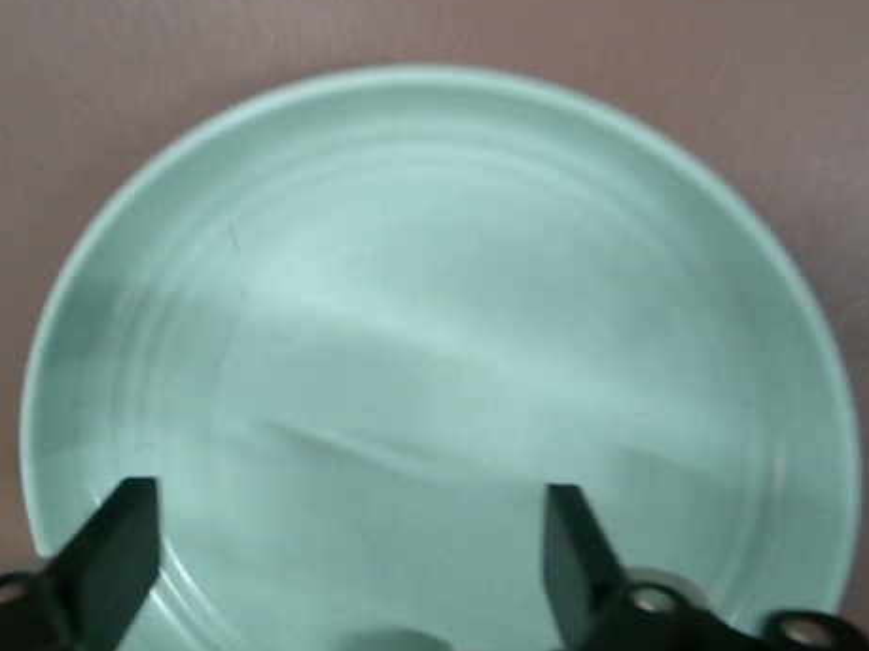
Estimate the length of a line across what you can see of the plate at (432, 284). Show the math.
Physical size ≈ 19.0 cm
Edge pixels: (25, 384), (847, 384)
Apparent size = 847 − 25 = 822 px
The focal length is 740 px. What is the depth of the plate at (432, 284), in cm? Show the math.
Distance from the camera = focal length × physical size ÷ apparent size = 740 × 19.0 ÷ 822 = 17.1 cm
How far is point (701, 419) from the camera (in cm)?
18.5
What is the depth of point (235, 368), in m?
0.199
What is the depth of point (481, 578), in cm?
20.1
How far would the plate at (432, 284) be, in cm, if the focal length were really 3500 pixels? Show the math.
Distance from the camera = focal length × physical size ÷ apparent size = 3500 × 19.0 ÷ 822 = 80.9 cm
